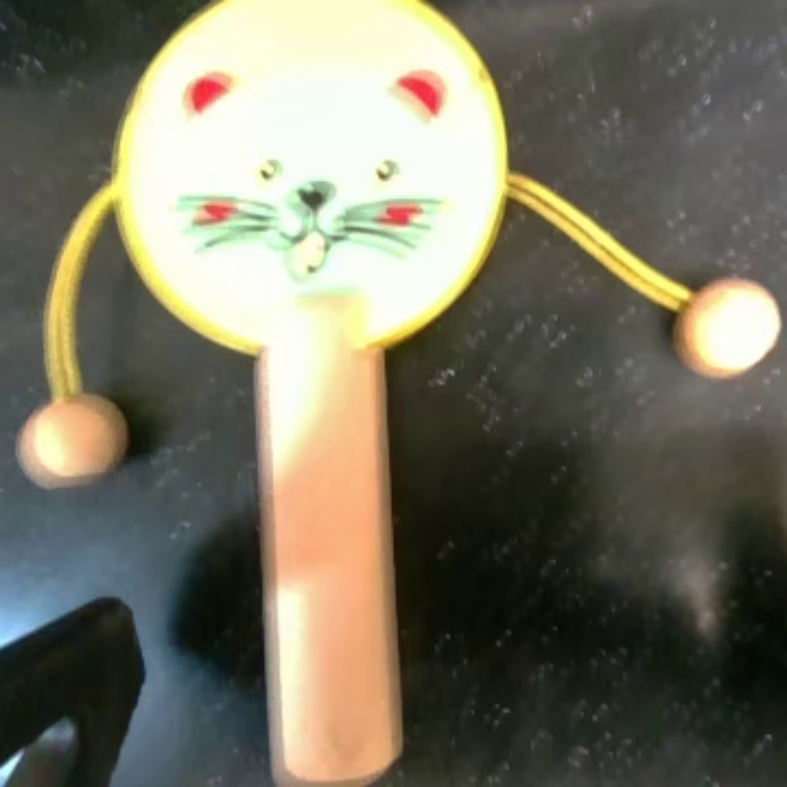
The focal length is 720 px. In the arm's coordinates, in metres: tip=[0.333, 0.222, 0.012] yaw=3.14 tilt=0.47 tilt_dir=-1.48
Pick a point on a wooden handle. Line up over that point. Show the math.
Wooden handle: pixel (326, 591)
Spot straight below the gripper: (482, 612)
Error right in the picture ≈ -0.016 m
Error up in the picture ≈ 0.010 m
Picture right, in the arm's axes = (cos(yaw), sin(yaw)) = (cos(3.14), sin(3.14)) = (-1.000, 0.002)
Picture up, in the arm's axes = (-sin(yaw), cos(yaw)) = (-0.002, -1.000)
Move = error right · picture right + error up · picture up = -0.016 · (-1.000, 0.002) + 0.010 · (-0.002, -1.000) = (0.016, -0.010) m
Target = tip + move = (0.333, 0.222) + (0.016, -0.010) = (0.349, 0.212) m
Length of the move = √(0.016² + (-0.010)²) = 0.019 m
Lined up before the move (within 0.02 m)? 0.019 < 0.02, so yes
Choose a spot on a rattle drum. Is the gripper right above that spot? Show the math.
Rattle drum: pixel (309, 197)
Spot straight below the gripper: (482, 612)
Error right in the picture ≈ -0.020 m
Error up in the picture ≈ 0.053 m
Picture right, in the arm's axes = (cos(yaw), sin(yaw)) = (cos(3.14), sin(3.14)) = (-1.000, 0.002)
Picture up, in the arm's axes = (-sin(yaw), cos(yaw)) = (-0.002, -1.000)
Move = error right · picture right + error up · picture up = -0.020 · (-1.000, 0.002) + 0.053 · (-0.002, -1.000) = (0.020, -0.053) m
Target = tip + move = (0.333, 0.222) + (0.020, -0.053) = (0.353, 0.169) m
Length of the move = √(0.020² + (-0.053)²) = 0.057 m
Lined up (within 0.02 m)? 0.057 ≥ 0.02, so no
